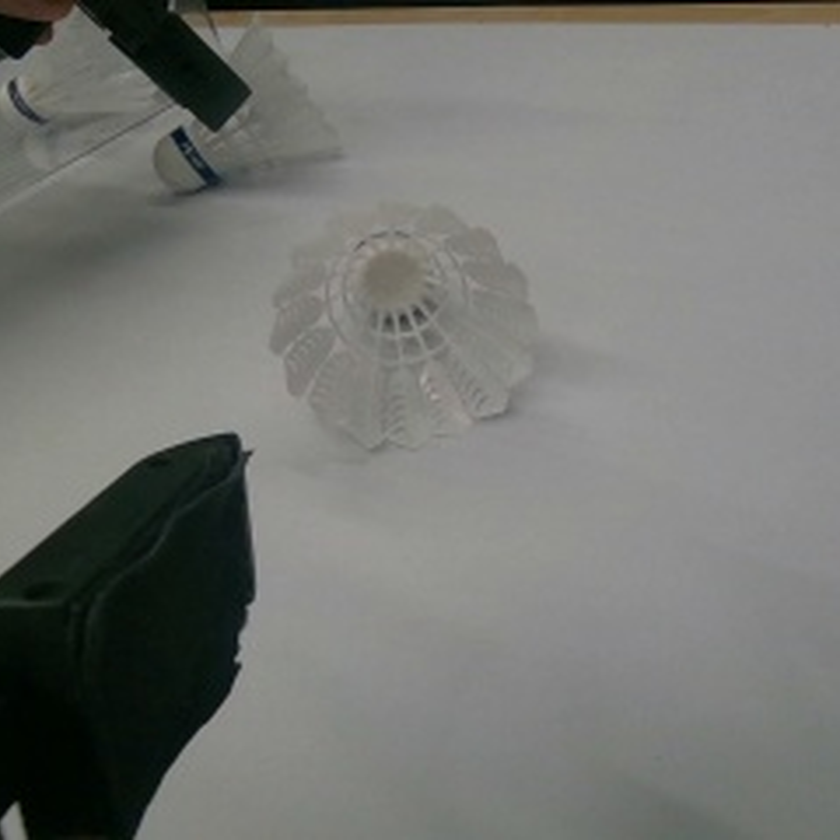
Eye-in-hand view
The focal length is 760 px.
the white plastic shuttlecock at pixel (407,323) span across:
6.4 cm
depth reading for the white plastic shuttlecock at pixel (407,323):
19.3 cm
